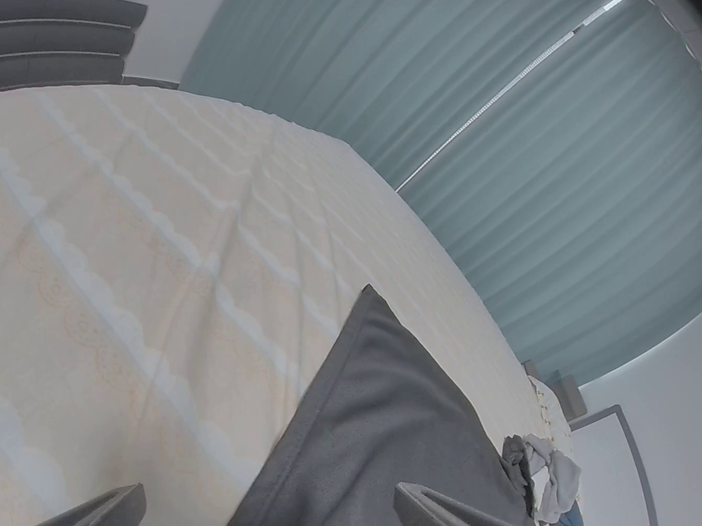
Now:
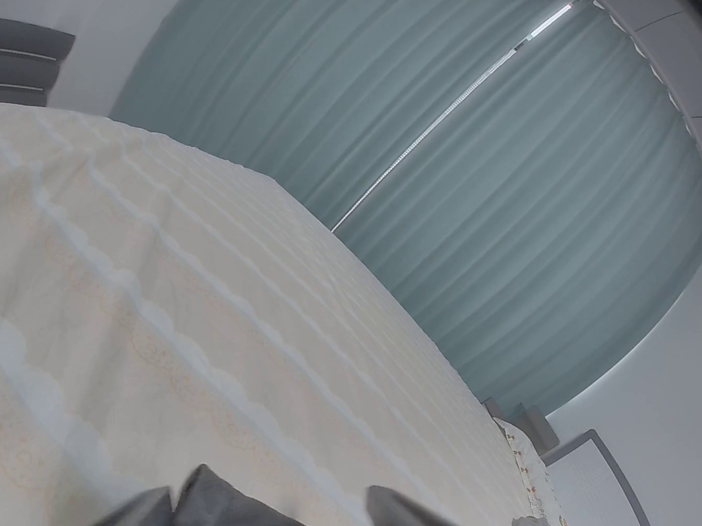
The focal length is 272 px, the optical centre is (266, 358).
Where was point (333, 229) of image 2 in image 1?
[398, 190]
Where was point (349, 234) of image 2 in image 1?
[411, 194]
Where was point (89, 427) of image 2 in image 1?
[332, 268]
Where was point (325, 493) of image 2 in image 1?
[402, 320]
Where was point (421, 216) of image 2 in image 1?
[477, 183]
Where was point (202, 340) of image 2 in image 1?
[351, 251]
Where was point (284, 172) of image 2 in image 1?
[354, 134]
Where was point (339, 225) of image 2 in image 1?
[403, 185]
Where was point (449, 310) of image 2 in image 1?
[498, 272]
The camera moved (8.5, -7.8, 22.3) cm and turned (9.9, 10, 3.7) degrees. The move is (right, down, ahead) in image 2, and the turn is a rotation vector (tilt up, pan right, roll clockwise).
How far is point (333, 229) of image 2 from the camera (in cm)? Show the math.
Match in image 1: (398, 190)
Lens distortion: too large to triangulate
Depth by eye ≈ 123.0 cm
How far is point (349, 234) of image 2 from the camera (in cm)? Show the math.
Match in image 1: (411, 194)
Lens distortion: too large to triangulate
Depth by eye ≈ 120.7 cm
